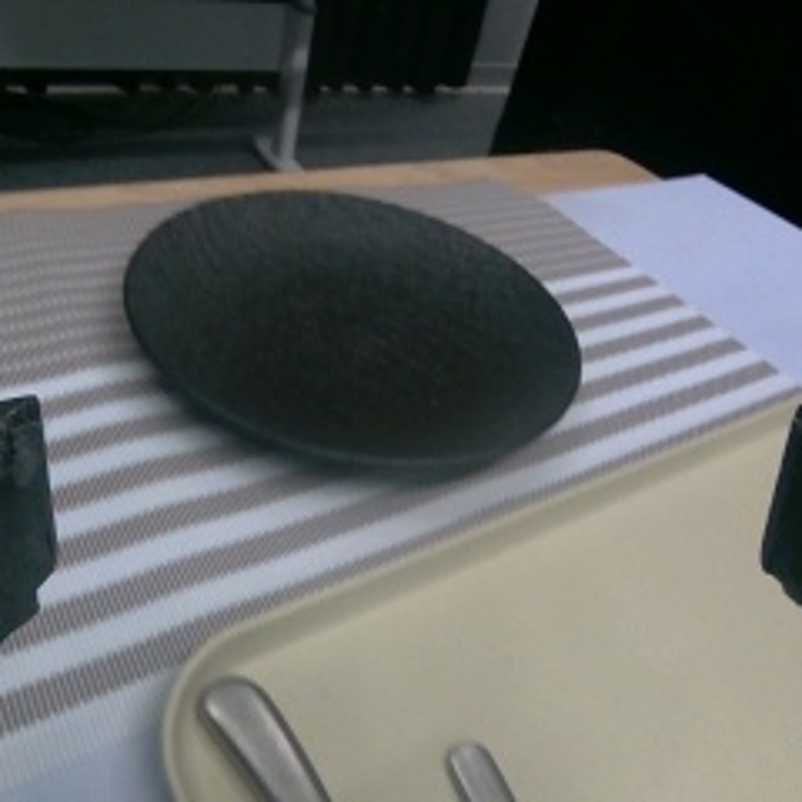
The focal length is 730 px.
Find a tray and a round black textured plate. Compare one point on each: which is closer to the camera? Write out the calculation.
Tray: at (589, 643), depth ≈ 24.2 cm
Round black textured plate: at (339, 322), depth ≈ 34.5 cm
Compare the depths: 24.2 < 34.5
Closer: tray
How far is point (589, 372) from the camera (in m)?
0.368
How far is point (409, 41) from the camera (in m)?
2.467
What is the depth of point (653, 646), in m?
0.246
